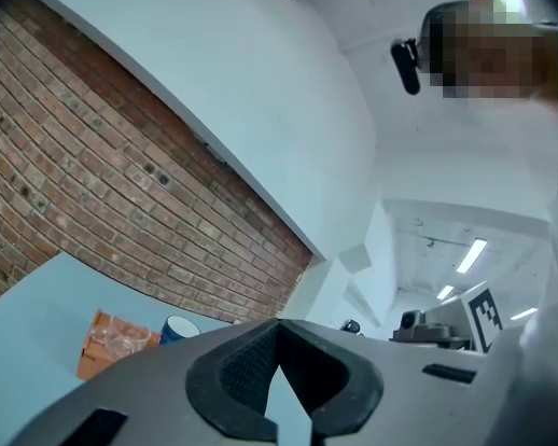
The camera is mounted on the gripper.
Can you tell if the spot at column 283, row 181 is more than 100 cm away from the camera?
no
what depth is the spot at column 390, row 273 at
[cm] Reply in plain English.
Maybe 293.7 cm.
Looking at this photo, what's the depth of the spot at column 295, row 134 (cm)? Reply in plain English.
About 81.0 cm.
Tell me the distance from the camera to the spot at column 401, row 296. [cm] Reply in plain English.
It's about 395.2 cm away.
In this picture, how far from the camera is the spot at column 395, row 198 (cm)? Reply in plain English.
Close to 122.8 cm.
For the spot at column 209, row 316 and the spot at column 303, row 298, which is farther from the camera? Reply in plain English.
Farther: the spot at column 303, row 298
